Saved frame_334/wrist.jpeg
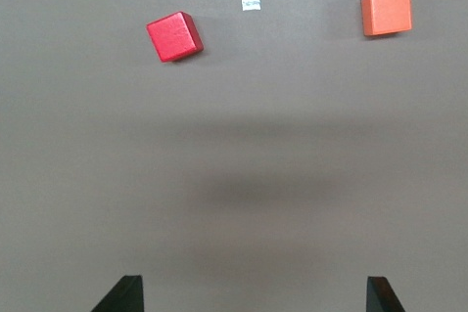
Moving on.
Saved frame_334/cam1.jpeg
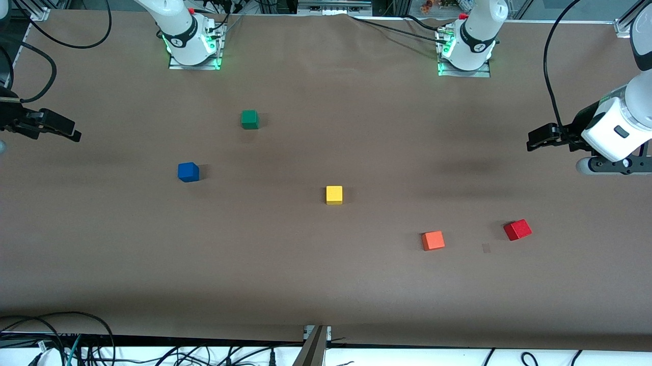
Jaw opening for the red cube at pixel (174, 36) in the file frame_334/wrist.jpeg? roughly 6 cm
